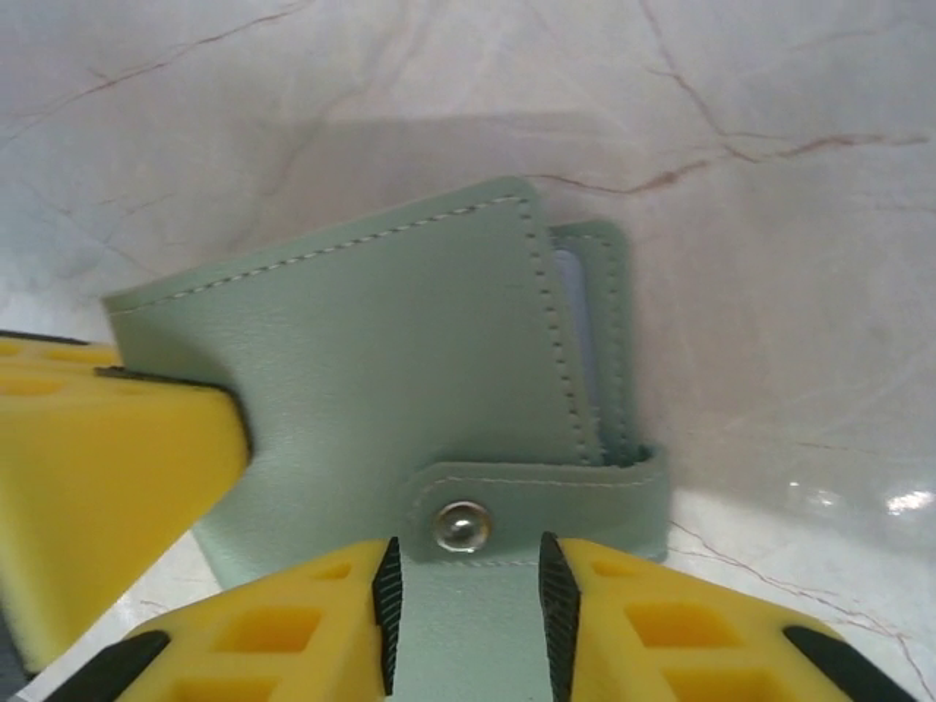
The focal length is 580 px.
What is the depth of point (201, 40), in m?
0.119
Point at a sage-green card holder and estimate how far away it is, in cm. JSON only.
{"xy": [424, 361], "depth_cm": 9.3}
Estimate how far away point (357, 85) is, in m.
0.109
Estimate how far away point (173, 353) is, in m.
0.095
